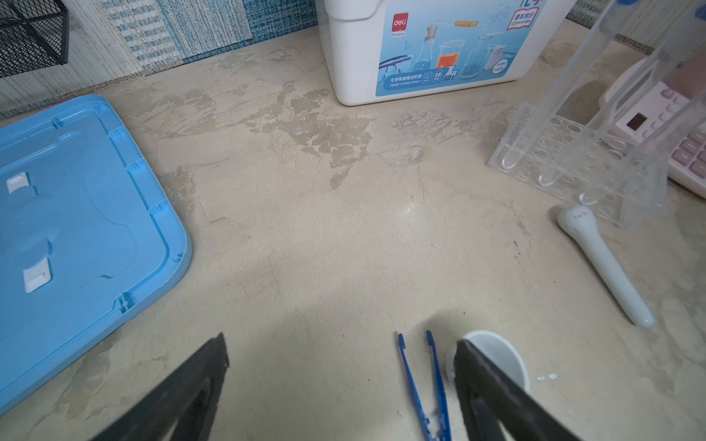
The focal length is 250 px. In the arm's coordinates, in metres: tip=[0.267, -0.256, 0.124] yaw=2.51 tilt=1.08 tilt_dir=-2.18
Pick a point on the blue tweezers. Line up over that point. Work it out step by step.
Blue tweezers: pixel (445, 426)
Spot straight below the gripper: (341, 376)
Gap right in the image ≈ 0.068 m
Gap up in the image ≈ -0.027 m
Image right, in the arm's axes = (cos(yaw), sin(yaw)) = (cos(2.51), sin(2.51)) = (-0.807, 0.590)
Image up, in the arm's axes = (-sin(yaw), cos(yaw)) = (-0.590, -0.807)
Move = gap right * image right + gap up * image up = 0.068 * (-0.807, 0.590) + (-0.027) * (-0.590, -0.807) = (-0.039, 0.062) m
Target = tip + move = (0.267, -0.256) + (-0.039, 0.062) = (0.228, -0.194) m
Distance to move = sqrt((-0.039)^2 + 0.062^2) = 0.073 m
Lined up already (within 0.02 m)? 0.073 >= 0.02, so no
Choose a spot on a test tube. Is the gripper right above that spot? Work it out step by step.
Test tube: pixel (582, 61)
Spot straight below the gripper: (341, 376)
Gap right in the image ≈ 0.188 m
Gap up in the image ≈ 0.181 m
Image right, in the arm's axes = (cos(yaw), sin(yaw)) = (cos(2.51), sin(2.51)) = (-0.807, 0.590)
Image up, in the arm's axes = (-sin(yaw), cos(yaw)) = (-0.590, -0.807)
Move = gap right * image right + gap up * image up = 0.188 * (-0.807, 0.590) + 0.181 * (-0.590, -0.807) = (-0.259, -0.035) m
Target = tip + move = (0.267, -0.256) + (-0.259, -0.035) = (0.008, -0.291) m
Distance to move = sqrt((-0.259)^2 + (-0.035)^2) = 0.261 m
Lined up (within 0.02 m)? 0.261 >= 0.02, so no
